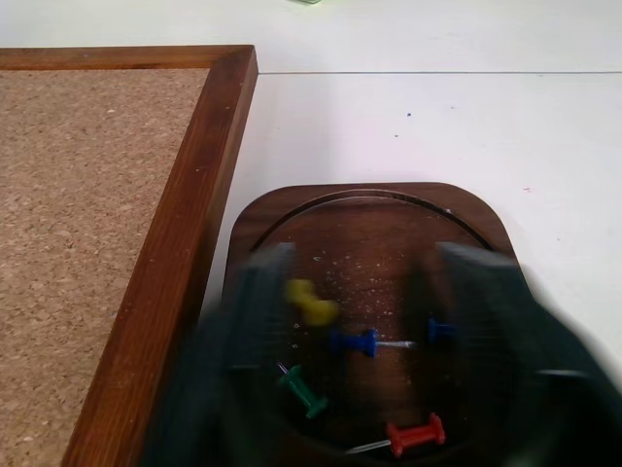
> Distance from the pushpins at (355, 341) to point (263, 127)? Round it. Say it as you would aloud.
Twelve centimetres.
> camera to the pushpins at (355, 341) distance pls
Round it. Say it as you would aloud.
Eleven centimetres.
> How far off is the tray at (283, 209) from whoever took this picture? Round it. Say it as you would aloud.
Thirteen centimetres.
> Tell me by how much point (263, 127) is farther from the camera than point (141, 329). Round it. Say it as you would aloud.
Seven centimetres.
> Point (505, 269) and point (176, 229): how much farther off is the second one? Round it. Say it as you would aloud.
Six centimetres.
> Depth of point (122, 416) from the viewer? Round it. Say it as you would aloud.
Nine centimetres.
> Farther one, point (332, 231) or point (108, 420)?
Point (332, 231).
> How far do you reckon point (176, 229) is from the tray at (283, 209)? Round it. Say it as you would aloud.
Four centimetres.
